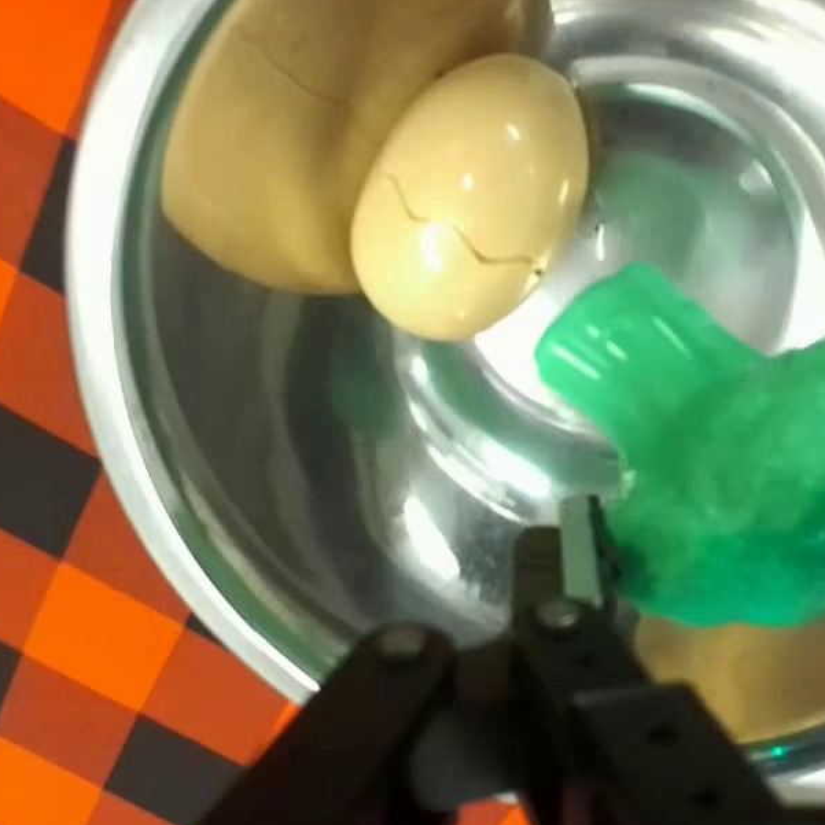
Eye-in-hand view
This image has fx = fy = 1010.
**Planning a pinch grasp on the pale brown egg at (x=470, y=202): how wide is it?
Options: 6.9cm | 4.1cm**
4.1cm

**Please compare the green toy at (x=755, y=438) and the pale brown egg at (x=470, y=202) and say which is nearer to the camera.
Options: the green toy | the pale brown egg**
the green toy

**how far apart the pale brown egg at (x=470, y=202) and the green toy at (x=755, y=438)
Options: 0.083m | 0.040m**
0.083m

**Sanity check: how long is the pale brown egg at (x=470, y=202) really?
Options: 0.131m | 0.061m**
0.061m

